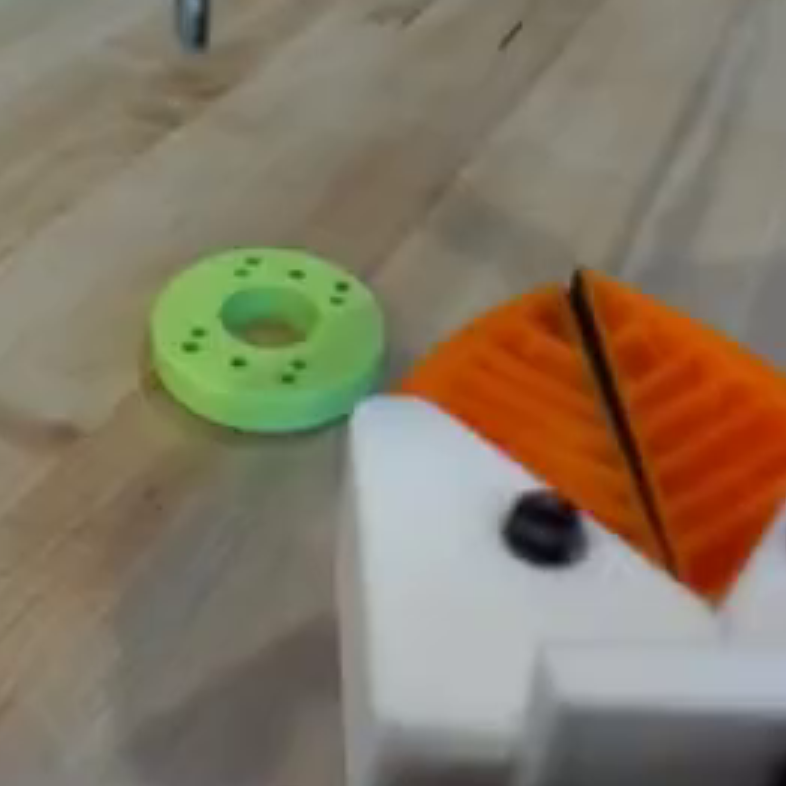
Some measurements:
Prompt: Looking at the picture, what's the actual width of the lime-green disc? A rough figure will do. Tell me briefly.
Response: I'd put it at 85 millimeters.

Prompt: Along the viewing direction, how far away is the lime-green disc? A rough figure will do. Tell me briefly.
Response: It's 431 millimeters away.

